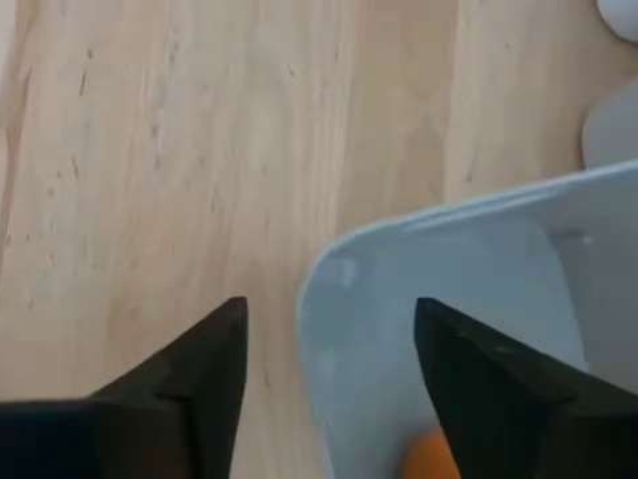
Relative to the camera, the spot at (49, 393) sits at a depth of 6.6 in.
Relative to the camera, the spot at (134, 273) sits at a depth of 7.0 in.
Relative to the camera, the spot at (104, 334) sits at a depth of 6.8 in.
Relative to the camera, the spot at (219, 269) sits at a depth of 7.2 in.
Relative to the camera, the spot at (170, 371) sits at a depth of 2.6 in.
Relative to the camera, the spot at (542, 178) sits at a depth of 8.2 in.
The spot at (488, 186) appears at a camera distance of 8.0 in.
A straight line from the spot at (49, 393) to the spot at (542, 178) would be 9.3 in long.
